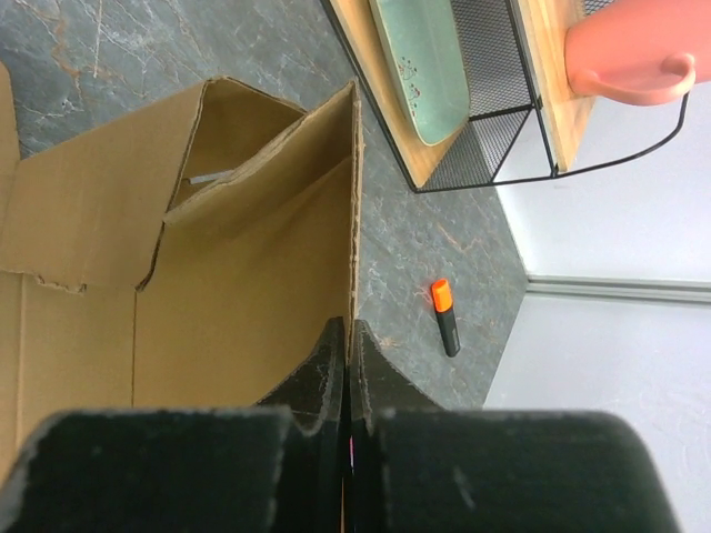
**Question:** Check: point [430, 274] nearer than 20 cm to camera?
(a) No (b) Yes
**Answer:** (a)

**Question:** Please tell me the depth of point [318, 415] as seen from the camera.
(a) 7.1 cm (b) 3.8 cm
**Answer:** (a)

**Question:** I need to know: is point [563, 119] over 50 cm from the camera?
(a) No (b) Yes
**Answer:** (a)

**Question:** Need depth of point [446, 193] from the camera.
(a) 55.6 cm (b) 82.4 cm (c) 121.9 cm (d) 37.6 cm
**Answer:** (a)

